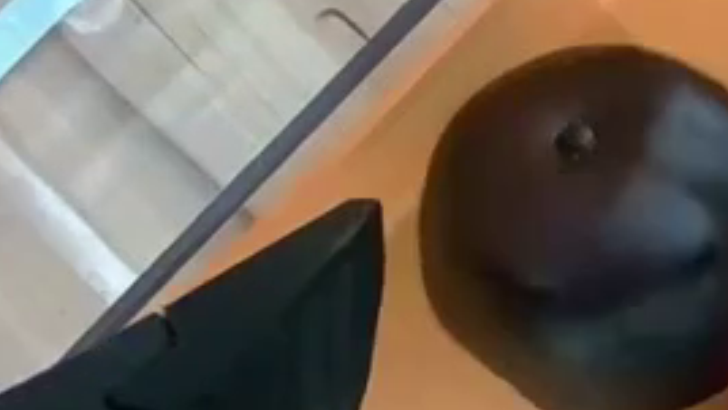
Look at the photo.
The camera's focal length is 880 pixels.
How far off is pixel (x=275, y=74) from whoever took this picture?
(a) 8.8 centimetres
(b) 2.2 centimetres
(c) 4.5 centimetres
(d) 17.5 centimetres
d
How far into the scene is pixel (x=699, y=248), counting from the camera?
(a) 17.0 centimetres
(b) 11.5 centimetres
(c) 7.8 centimetres
b
Estimate how far from the lens pixel (x=129, y=291) is.
(a) 42.6 centimetres
(b) 18.0 centimetres
(c) 27.7 centimetres
(d) 11.7 centimetres
b
